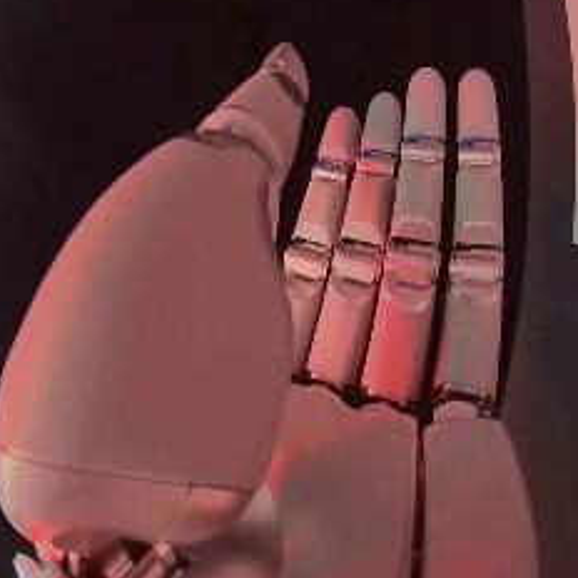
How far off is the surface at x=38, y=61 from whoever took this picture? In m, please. Close to 0.610 m.
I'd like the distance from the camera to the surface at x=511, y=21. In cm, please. Around 46.4 cm.
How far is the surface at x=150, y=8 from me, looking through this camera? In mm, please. Looks like 561 mm.
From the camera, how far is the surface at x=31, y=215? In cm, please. Somewhere near 64.4 cm.
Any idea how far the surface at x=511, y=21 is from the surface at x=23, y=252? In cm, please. Around 112.6 cm.
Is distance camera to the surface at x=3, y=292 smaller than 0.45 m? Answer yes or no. no
